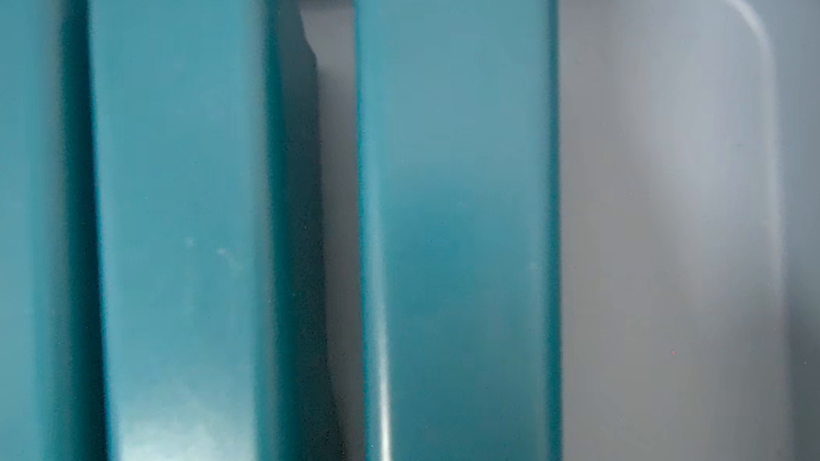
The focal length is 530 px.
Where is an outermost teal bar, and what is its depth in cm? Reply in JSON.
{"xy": [457, 219], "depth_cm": 7.0}
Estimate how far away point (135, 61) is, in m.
0.078
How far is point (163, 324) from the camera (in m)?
0.078
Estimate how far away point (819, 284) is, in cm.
9.5
